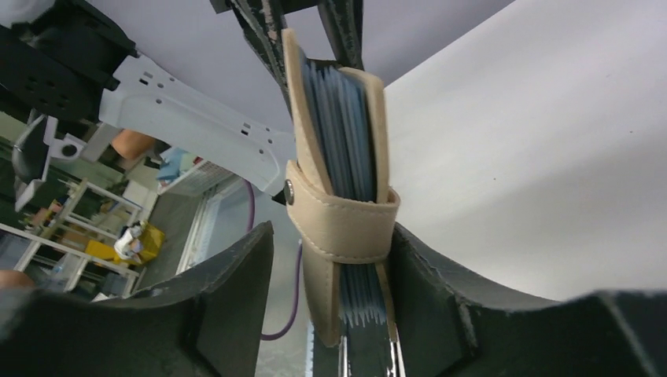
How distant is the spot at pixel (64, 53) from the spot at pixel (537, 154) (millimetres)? Around 464 mm.
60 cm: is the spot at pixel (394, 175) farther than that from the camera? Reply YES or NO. NO
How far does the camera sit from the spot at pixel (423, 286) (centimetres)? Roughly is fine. Maybe 9 cm.
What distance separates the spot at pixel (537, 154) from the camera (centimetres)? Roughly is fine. It's about 36 cm away.
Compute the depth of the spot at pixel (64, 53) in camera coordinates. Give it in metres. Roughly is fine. Roughly 0.29 m from the viewpoint.
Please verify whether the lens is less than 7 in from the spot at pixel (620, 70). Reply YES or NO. NO
